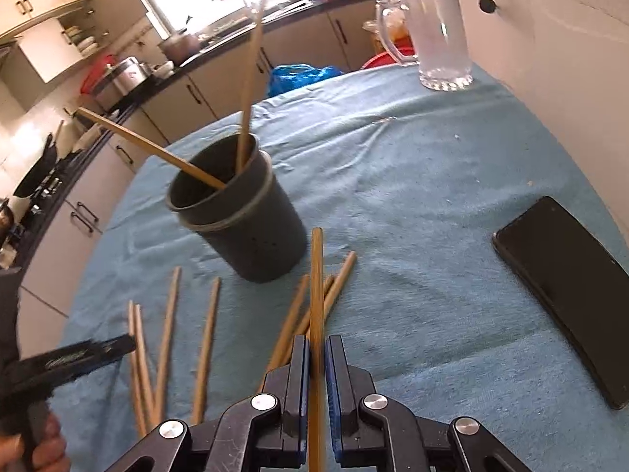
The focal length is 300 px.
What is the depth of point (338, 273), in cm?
22.6
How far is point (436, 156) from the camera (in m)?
0.26
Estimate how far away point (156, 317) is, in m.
0.28
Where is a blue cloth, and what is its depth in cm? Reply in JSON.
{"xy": [409, 176], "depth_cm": 26.0}
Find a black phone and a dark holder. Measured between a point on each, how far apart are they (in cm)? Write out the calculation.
Black phone: at (541, 232), depth ≈ 17.2 cm
Dark holder: at (251, 223), depth ≈ 20.0 cm
Gap across the image ≈ 21.3 cm
Depth gap = 20.0 - 17.2 = 2.8 cm
Total distance = √(gap across the image² + depth gap²) = √(21.3² + 2.8²) = 21.5 cm
